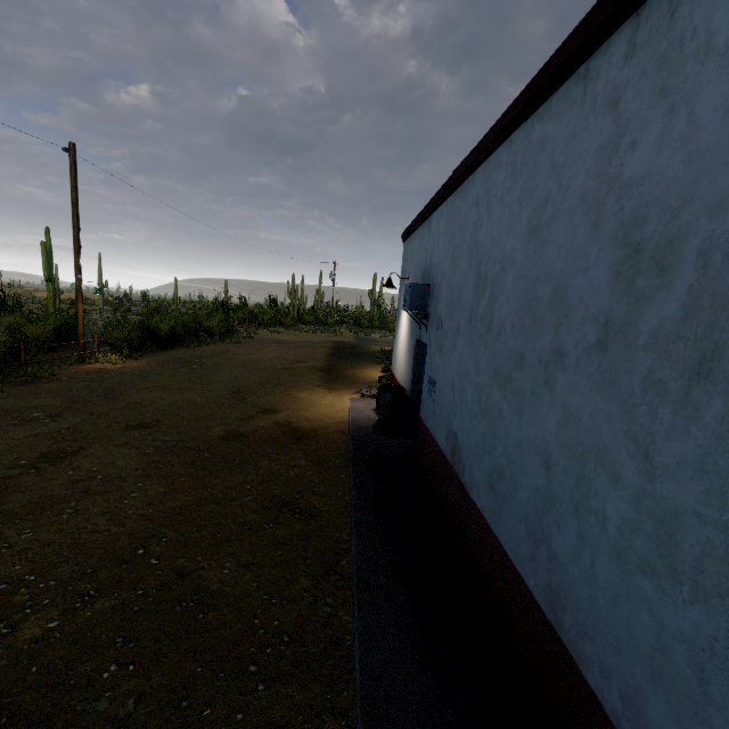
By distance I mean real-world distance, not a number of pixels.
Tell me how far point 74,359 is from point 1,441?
968 centimetres

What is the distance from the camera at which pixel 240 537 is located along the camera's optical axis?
14.5 feet

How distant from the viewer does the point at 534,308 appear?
3.15m

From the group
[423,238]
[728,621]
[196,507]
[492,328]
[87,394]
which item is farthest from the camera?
[87,394]

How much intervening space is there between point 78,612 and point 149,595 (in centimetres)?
55

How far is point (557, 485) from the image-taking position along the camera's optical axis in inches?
104

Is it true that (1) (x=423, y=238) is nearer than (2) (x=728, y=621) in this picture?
No

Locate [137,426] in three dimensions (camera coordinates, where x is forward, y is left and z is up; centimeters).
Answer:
(750, 468, -128)

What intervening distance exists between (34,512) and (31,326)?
14.6 m

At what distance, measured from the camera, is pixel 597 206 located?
2.45m

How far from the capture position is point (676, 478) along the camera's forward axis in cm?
174

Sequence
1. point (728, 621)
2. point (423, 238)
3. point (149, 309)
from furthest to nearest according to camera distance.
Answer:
point (149, 309) > point (423, 238) > point (728, 621)

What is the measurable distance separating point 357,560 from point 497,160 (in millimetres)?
4911

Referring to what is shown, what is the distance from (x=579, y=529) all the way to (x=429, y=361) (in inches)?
178

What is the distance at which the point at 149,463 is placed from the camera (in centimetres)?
593

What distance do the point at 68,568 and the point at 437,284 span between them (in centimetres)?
629

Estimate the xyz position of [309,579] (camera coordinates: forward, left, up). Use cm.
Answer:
(385, 58, -227)

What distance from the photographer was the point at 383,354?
2048 cm

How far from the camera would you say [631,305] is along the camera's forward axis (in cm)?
209

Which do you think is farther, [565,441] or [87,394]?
[87,394]

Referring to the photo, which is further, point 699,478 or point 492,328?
point 492,328

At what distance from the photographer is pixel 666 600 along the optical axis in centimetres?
173

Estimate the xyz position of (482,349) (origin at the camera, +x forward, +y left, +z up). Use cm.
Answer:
(427, -138, 18)
